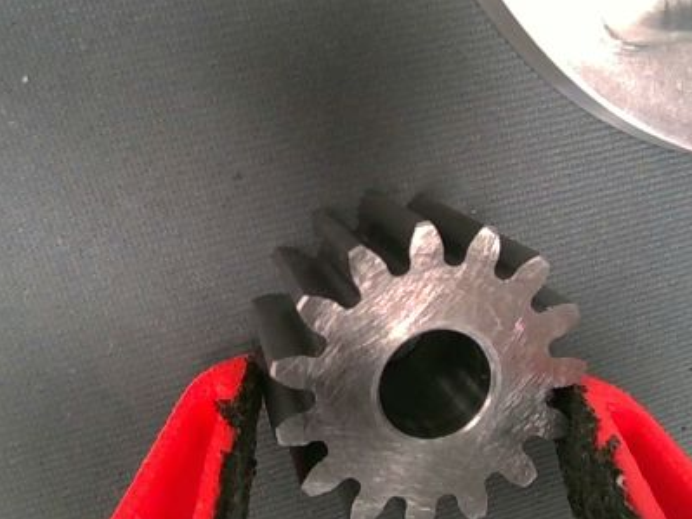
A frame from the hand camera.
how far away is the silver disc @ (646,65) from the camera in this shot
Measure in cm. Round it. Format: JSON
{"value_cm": 10}
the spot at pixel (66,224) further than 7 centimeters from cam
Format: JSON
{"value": true}
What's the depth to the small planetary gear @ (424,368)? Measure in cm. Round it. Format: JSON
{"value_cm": 9}
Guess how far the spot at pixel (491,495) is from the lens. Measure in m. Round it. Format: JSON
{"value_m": 0.12}
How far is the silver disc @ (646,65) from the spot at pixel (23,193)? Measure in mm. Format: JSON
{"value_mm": 90}
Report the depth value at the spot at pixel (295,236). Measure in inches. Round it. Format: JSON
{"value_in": 4}
